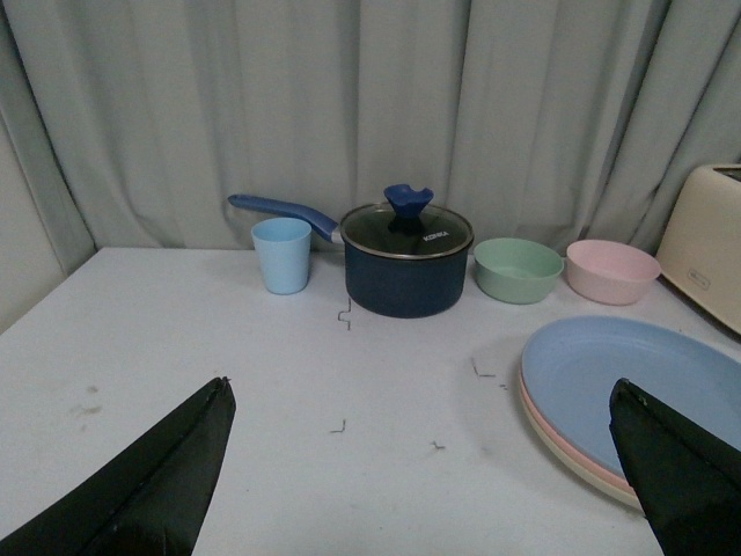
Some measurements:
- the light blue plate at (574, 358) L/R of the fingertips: right
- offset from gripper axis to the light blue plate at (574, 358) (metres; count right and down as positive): [0.210, 0.244]
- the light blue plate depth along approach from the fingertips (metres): 0.308
